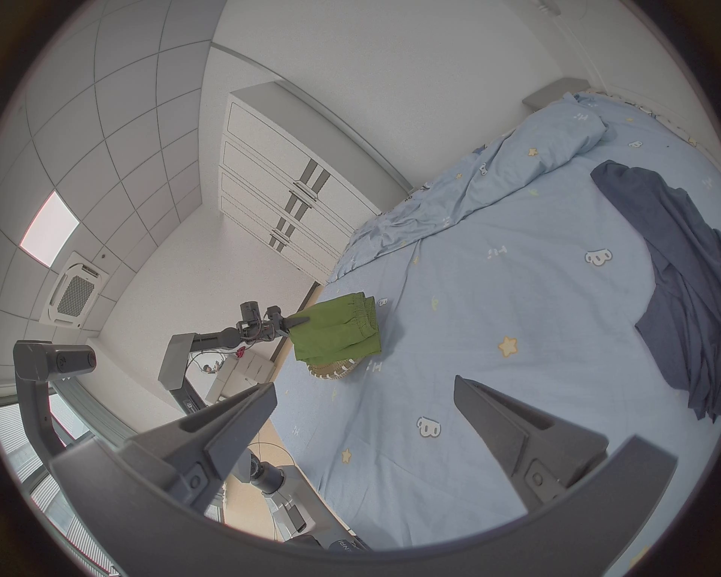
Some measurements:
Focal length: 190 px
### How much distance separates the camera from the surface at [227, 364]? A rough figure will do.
261 centimeters

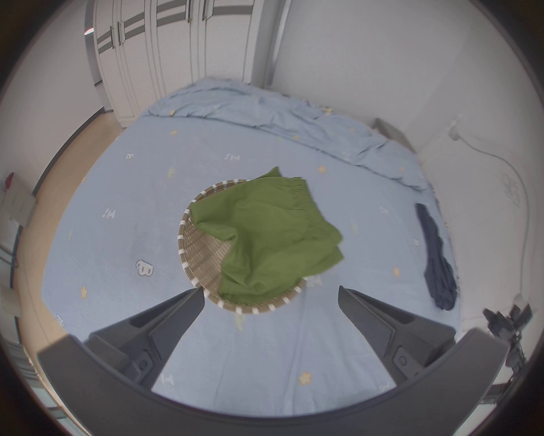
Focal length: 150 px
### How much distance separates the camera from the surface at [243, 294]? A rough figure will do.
24 centimeters

